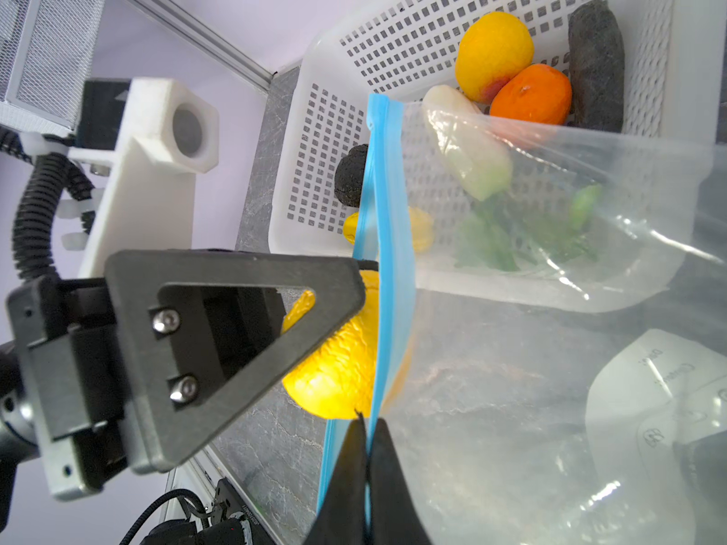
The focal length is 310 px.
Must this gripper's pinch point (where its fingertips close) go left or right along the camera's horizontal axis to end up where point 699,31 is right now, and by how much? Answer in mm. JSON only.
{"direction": "right", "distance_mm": 155}

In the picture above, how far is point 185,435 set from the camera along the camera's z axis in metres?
0.094

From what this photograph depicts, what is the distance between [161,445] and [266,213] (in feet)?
1.763

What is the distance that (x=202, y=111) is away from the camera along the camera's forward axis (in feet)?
0.468

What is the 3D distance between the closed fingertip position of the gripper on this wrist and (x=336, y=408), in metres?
0.014

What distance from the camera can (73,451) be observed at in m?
0.090

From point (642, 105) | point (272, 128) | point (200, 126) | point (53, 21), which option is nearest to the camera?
point (200, 126)

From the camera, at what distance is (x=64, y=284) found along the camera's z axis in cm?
10.1

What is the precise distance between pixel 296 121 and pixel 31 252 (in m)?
0.319

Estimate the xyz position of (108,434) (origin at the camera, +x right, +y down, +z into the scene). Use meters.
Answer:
(-0.080, 0.047, 0.098)

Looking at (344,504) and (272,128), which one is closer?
(344,504)

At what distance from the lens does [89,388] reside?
92 millimetres

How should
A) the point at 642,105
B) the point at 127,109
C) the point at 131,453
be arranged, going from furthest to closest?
the point at 642,105, the point at 127,109, the point at 131,453

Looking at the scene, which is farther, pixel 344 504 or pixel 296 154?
pixel 296 154

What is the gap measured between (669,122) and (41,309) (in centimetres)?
25.6

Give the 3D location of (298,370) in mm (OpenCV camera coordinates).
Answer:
(-22, 31, 107)

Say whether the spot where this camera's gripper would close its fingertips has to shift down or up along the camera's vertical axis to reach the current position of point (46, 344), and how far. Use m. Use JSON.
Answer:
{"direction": "up", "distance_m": 0.027}

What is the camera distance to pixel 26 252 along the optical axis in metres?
0.109

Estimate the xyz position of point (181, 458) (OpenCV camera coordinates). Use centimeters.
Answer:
(-5.4, 5.2, 9.4)

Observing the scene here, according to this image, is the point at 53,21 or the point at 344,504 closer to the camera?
the point at 344,504

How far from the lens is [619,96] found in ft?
0.703

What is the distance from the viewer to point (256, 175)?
2.121 feet

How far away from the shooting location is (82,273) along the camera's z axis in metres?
0.116

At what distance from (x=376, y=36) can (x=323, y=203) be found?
187 mm

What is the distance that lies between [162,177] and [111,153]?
0.019 meters

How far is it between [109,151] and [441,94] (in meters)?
0.269

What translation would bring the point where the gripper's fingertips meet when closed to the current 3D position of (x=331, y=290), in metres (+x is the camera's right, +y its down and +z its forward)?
(-0.010, -0.042, 0.001)
